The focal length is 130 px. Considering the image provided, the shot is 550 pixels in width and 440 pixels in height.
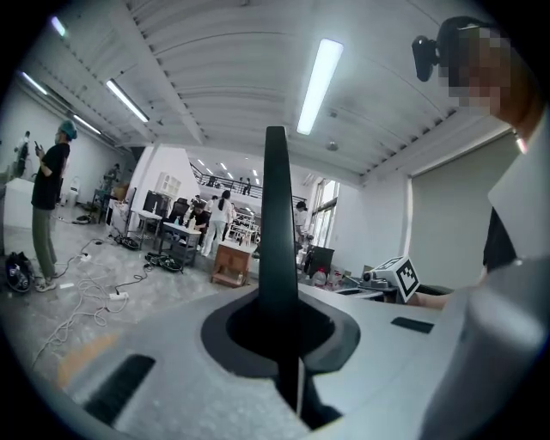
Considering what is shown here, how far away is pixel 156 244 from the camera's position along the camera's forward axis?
247.5 centimetres

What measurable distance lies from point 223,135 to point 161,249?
2.807 metres

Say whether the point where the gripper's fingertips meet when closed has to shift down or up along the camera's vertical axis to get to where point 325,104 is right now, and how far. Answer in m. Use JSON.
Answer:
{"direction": "up", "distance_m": 1.546}

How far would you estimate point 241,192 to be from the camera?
610.2 cm

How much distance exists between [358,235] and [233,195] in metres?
5.400

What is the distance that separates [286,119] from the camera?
1559 mm

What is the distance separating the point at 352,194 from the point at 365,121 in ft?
6.725

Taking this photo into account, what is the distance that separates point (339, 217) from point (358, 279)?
233.5 cm

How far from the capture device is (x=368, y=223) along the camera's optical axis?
2268mm

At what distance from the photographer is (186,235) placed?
2.169 meters

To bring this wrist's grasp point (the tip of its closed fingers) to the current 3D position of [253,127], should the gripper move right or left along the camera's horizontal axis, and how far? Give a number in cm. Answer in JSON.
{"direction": "left", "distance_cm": 38.7}

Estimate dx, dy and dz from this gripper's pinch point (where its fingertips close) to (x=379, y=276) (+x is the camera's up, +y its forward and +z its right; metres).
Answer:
(-0.061, 0.091, 0.199)

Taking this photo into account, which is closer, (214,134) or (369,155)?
(369,155)

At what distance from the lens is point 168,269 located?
1.880 meters

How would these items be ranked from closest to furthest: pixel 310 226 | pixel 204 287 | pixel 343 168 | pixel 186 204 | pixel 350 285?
1. pixel 350 285
2. pixel 204 287
3. pixel 343 168
4. pixel 186 204
5. pixel 310 226

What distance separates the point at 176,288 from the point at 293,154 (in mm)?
3243

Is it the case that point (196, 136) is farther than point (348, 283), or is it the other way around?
point (196, 136)

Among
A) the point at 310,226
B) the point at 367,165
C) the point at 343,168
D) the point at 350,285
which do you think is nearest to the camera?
the point at 350,285

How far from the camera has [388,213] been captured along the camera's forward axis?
1757 millimetres

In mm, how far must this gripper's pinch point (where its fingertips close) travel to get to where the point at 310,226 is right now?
6121

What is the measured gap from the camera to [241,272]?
7.098 feet

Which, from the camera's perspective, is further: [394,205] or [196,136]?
[196,136]

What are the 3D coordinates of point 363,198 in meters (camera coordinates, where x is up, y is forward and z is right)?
(0.469, 2.595, 2.016)

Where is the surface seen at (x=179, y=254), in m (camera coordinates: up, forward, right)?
(-0.790, 2.391, -2.076)

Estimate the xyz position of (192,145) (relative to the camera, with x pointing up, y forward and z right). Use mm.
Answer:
(1771, 2576, -1996)

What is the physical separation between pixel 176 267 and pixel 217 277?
0.789m

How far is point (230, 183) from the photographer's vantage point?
5.964 m
